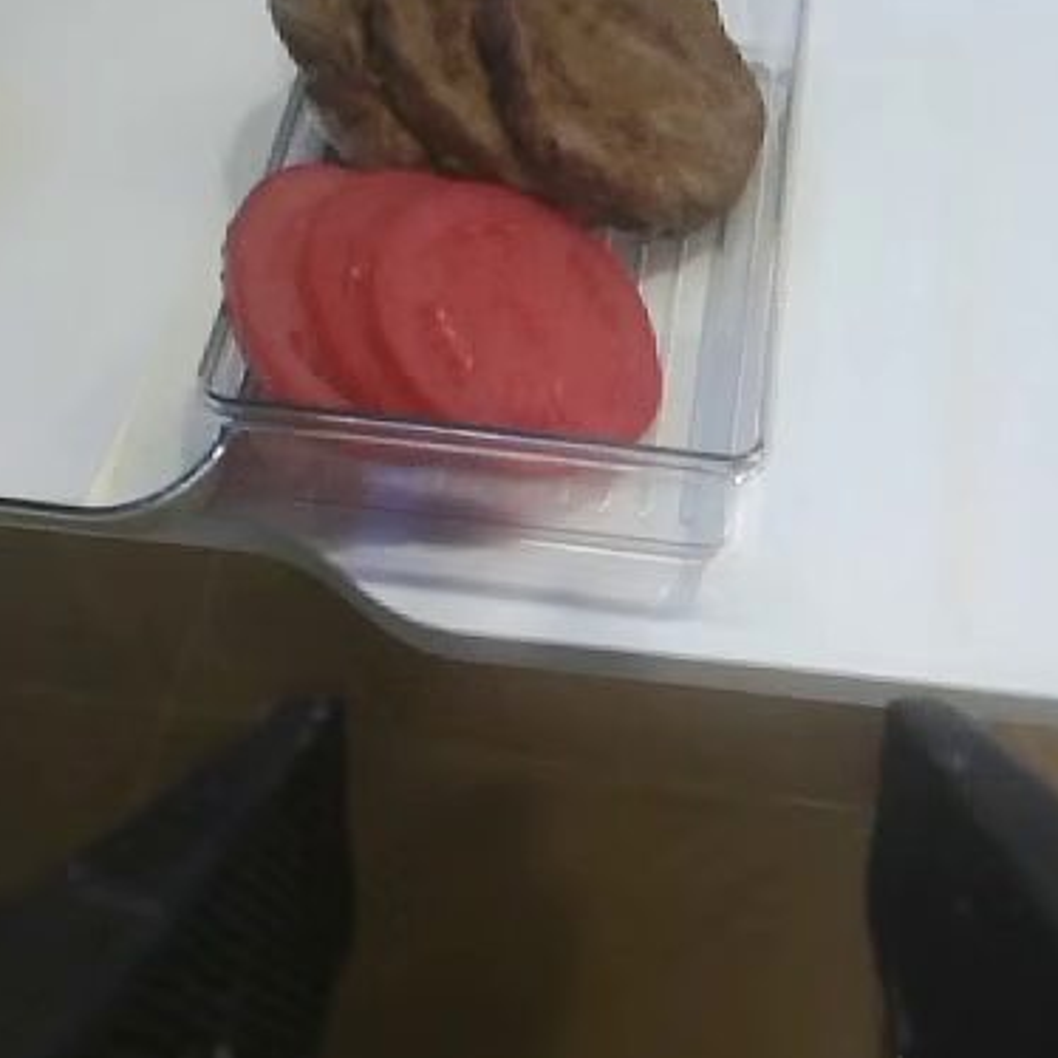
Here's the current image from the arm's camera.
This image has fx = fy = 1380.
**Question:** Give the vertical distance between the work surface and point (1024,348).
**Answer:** 0.0 centimeters

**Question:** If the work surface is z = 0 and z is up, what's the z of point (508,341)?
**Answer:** 3.2 centimeters

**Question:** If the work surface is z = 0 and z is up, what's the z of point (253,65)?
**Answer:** 0.0 centimeters

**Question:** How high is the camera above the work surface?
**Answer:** 31.6 centimeters

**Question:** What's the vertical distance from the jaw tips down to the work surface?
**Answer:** 19.6 centimeters

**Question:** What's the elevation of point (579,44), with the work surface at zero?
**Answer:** 4.6 centimeters

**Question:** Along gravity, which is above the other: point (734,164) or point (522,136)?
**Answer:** point (522,136)

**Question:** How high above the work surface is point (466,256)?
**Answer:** 4.0 centimeters

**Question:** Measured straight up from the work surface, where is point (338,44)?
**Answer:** 6.0 centimeters

